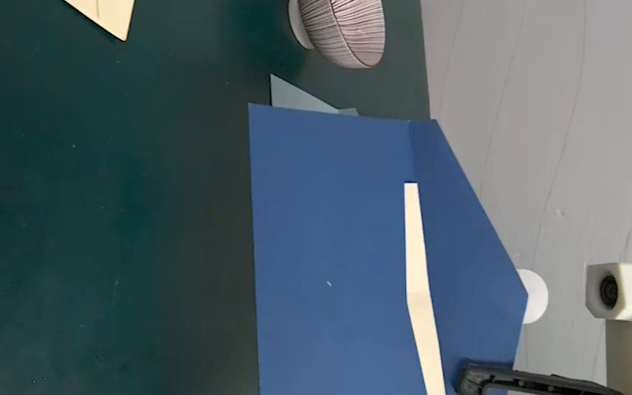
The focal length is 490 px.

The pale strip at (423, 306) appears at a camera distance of 288 mm.
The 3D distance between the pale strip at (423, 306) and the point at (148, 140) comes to 186 mm.
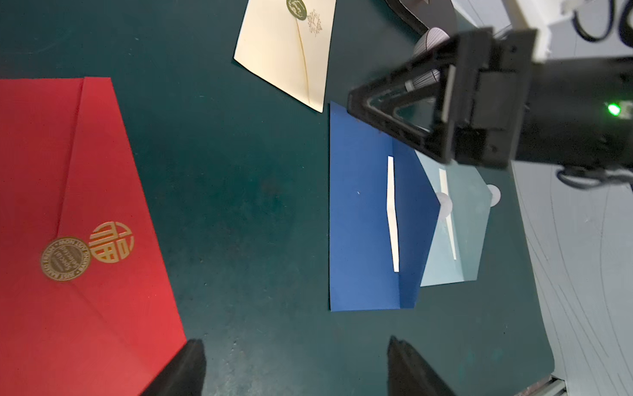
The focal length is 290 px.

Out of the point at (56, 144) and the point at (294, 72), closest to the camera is the point at (56, 144).
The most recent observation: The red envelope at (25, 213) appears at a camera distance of 162 mm.
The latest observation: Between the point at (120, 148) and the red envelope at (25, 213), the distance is 66 mm.
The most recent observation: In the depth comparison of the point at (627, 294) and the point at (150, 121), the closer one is the point at (150, 121).
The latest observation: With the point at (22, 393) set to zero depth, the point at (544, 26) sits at 31 mm.
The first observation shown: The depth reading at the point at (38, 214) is 226 mm.
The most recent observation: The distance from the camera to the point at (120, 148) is 200 mm.
